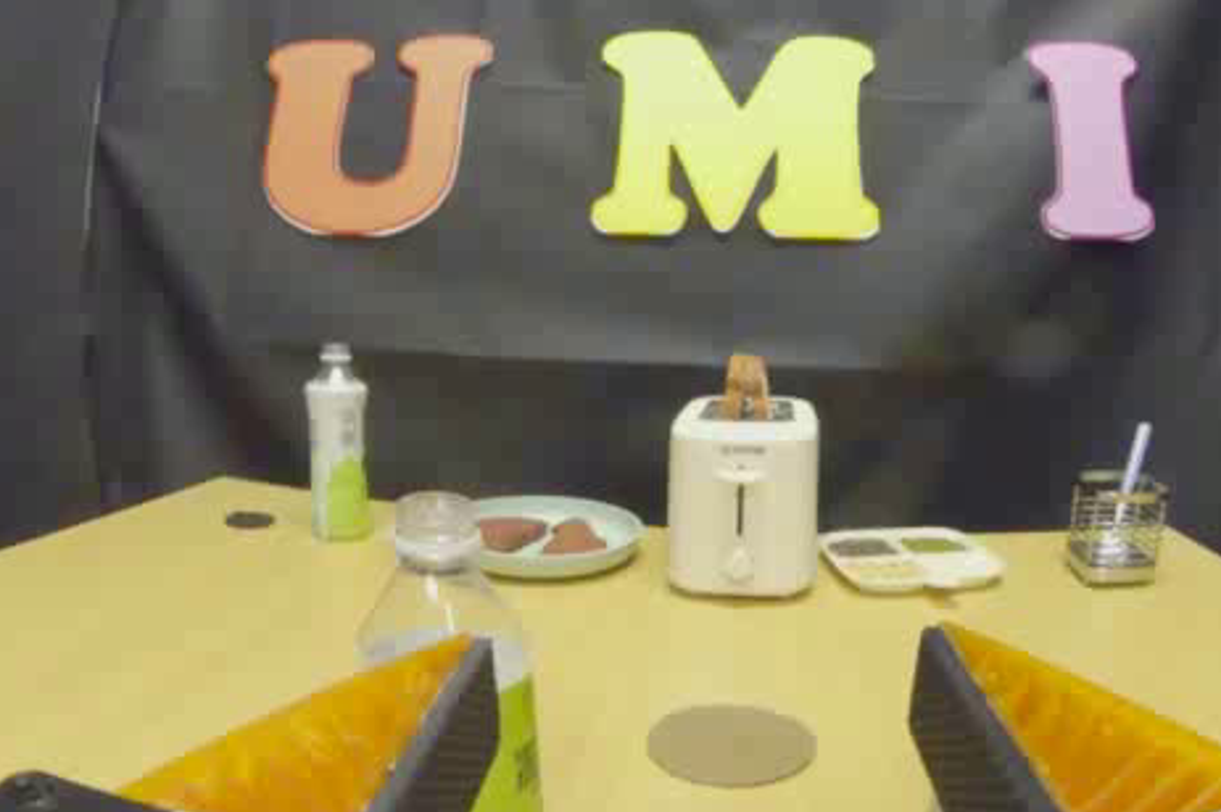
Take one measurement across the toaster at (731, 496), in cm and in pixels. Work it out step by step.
Physical span: about 12.1 cm
Edge pixels: (668, 494), (815, 499)
Span in the image = sqrt((815 - 668)^2 + (499 - 494)^2) = 147 px
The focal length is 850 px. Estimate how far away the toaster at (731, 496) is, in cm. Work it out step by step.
Distance from the camera = focal length * physical span / span in the image = 850 * 12.1 / 147 = 70.0 cm
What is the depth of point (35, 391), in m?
0.778
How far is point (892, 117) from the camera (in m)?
1.019
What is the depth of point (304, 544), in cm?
71.1
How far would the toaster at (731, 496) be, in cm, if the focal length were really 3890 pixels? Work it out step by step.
Distance from the camera = focal length * physical span / span in the image = 3890 * 12.1 / 147 = 320.2 cm
